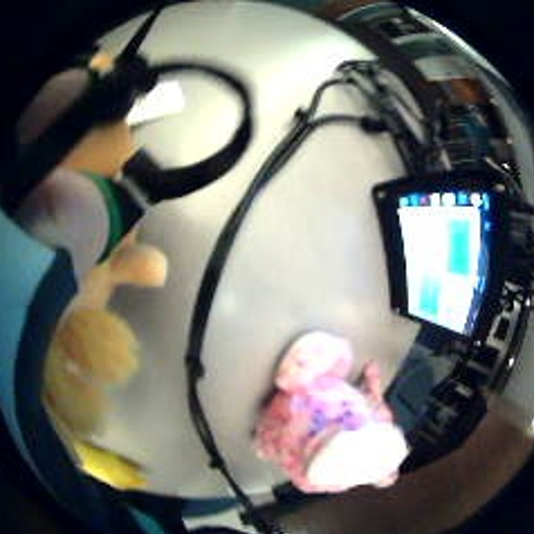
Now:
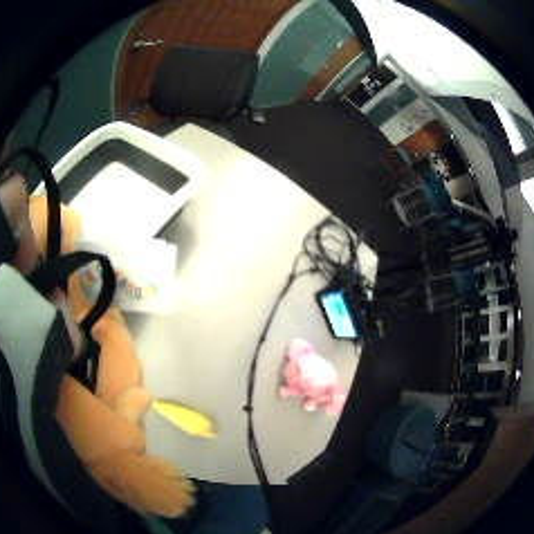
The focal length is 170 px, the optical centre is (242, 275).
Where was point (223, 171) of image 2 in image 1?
out of view
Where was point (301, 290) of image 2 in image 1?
[329, 161]
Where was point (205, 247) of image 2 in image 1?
out of view
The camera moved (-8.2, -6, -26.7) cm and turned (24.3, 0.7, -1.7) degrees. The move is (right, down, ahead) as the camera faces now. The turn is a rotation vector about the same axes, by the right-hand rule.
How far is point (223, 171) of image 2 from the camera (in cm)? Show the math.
Same point in image 1: out of view, so can't triangulate
Depth ≈ 40.8 cm
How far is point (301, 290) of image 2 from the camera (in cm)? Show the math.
Same point in image 1: (329, 161)
Lens distortion: too large to triangulate
Depth ≈ 37.5 cm
